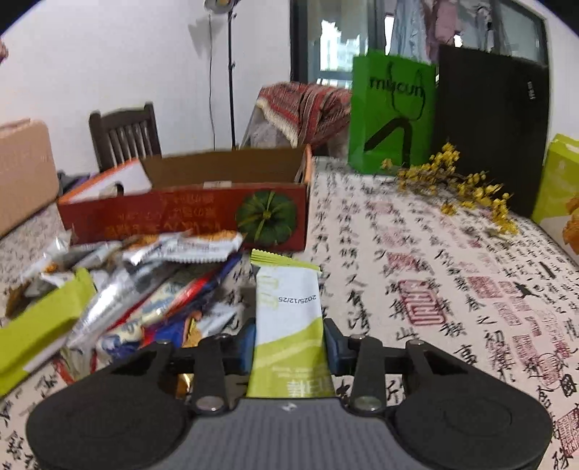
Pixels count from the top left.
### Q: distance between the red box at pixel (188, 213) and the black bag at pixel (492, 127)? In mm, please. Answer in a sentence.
Taking depth into account, the red box at pixel (188, 213) and the black bag at pixel (492, 127) are 546 mm apart.

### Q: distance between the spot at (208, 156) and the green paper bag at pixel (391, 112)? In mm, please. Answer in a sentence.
Taking depth into account, the spot at (208, 156) and the green paper bag at pixel (391, 112) are 364 mm apart.

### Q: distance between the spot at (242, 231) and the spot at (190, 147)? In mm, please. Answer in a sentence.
Taking depth into account, the spot at (242, 231) and the spot at (190, 147) are 1574 mm apart.

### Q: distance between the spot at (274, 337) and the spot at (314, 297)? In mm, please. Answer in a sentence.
Taking depth into account, the spot at (274, 337) and the spot at (314, 297) are 37 mm apart.

